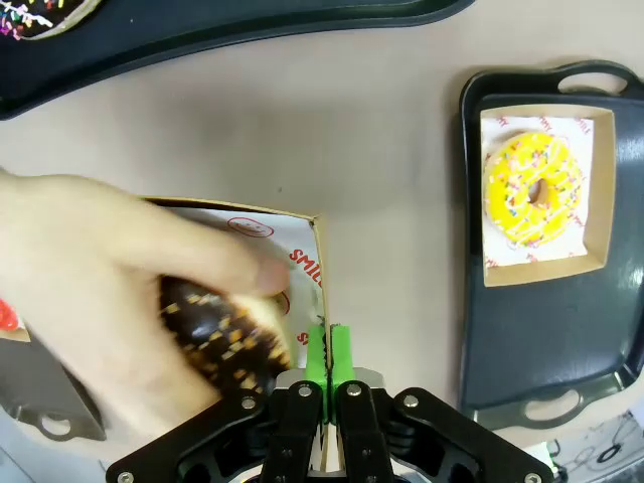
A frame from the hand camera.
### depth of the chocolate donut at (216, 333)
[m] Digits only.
0.133

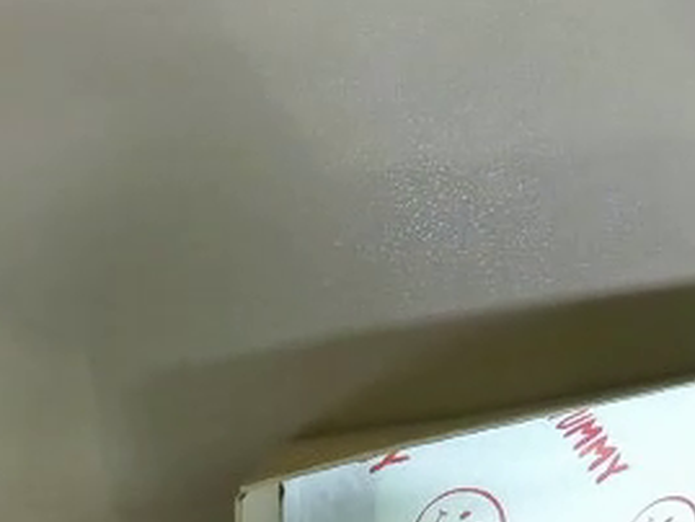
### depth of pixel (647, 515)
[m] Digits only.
0.176

